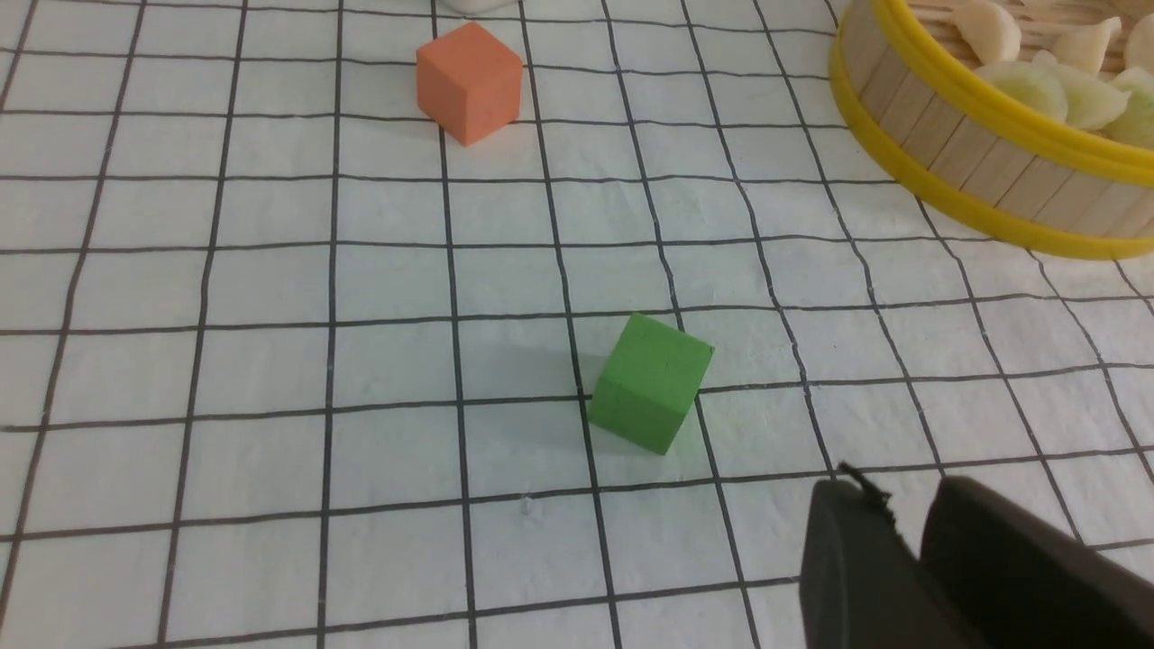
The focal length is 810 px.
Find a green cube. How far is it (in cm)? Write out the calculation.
Pixel: (646, 388)
Edge pixels: (623, 437), (675, 329)
Span in the image = √((675 - 623)² + (437 - 329)²) = 120 px
Actual span ≈ 4.7 cm
Distance from the camera = focal length × actual span / span in the image = 810 × 4.7 / 120 = 31.7 cm
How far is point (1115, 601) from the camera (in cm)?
8.7
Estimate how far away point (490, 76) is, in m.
0.38
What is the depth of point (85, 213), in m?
0.34
